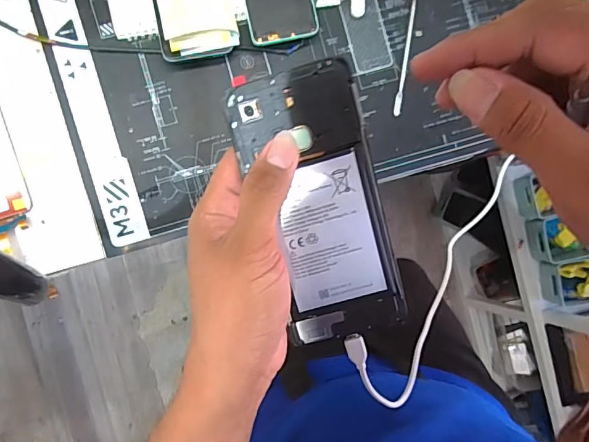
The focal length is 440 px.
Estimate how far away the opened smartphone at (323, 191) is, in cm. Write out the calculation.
Edge pixels: (283, 72), (345, 337)
Physical span across the line of sight ~ 15.7 cm
Span in the image = sqrt((345 - 283)**2 + (337 - 72)**2) = 272 px
Depth = focal length * physical span / span in the image = 440 * 15.7 / 272 = 25.4 cm
